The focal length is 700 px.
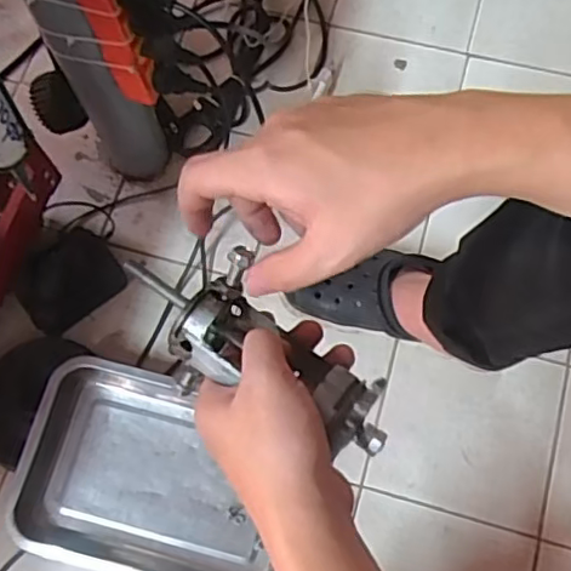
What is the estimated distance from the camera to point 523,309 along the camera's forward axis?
1.822 ft

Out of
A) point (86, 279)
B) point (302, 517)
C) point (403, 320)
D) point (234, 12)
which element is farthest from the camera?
point (234, 12)

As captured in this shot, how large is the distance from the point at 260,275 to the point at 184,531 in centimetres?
53.9

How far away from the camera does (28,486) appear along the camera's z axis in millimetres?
774

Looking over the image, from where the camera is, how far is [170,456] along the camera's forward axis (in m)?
0.81

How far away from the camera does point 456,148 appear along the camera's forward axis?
0.28 metres

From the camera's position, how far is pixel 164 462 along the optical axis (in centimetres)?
81.3

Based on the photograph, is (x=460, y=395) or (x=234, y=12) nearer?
(x=460, y=395)

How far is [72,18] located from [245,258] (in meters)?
0.42

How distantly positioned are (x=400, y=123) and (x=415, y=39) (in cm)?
76.4

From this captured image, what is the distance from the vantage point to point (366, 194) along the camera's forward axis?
29.1 cm

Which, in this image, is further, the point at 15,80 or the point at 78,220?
the point at 15,80

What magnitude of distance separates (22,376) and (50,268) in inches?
5.54

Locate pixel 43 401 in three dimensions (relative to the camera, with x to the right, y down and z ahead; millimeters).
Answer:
(-276, 132, 794)

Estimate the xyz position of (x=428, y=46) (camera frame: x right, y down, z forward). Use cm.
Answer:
(20.3, -33.9, 98.4)

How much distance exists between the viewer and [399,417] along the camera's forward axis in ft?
2.67

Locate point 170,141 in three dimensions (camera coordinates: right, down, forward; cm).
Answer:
(-15.8, -19.8, 95.7)

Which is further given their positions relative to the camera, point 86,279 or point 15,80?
point 15,80

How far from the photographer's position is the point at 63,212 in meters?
0.93

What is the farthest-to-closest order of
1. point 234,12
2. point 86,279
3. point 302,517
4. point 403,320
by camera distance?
point 234,12
point 86,279
point 403,320
point 302,517

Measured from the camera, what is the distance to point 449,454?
80.2cm

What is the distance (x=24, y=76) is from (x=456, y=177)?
0.90m

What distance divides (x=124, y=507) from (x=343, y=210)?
609mm
